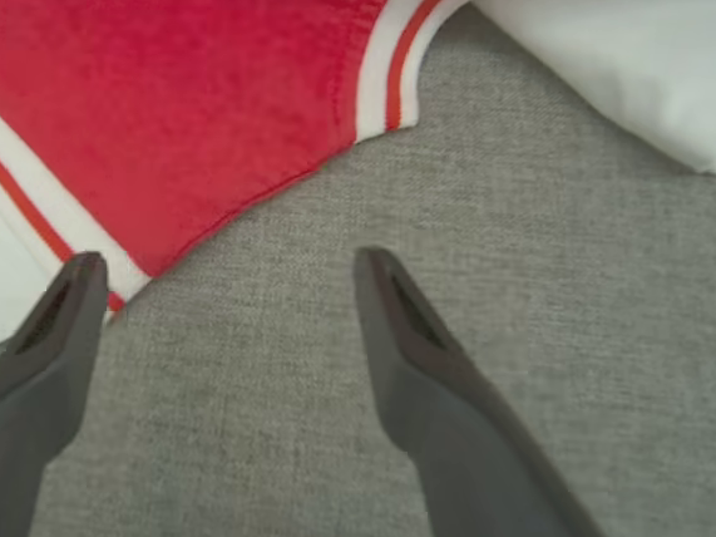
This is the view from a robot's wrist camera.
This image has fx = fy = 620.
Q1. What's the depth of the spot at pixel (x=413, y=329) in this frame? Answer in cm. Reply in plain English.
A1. Around 9.6 centimeters.

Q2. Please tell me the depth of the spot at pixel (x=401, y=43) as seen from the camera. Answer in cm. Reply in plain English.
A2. Somewhere near 16.4 centimeters.

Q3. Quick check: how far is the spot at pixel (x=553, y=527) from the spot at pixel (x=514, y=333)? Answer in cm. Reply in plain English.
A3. About 8.5 centimeters.

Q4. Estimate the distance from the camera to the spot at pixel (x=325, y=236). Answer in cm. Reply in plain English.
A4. 15.3 centimeters from the camera.

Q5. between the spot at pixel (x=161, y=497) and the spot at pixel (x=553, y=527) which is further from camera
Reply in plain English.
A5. The spot at pixel (x=161, y=497), I'd say.

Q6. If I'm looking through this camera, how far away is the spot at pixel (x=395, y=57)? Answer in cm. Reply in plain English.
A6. 16.4 centimeters or so.

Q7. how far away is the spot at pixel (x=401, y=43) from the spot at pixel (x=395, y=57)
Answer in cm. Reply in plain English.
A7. Best guess: 0.4 centimeters.

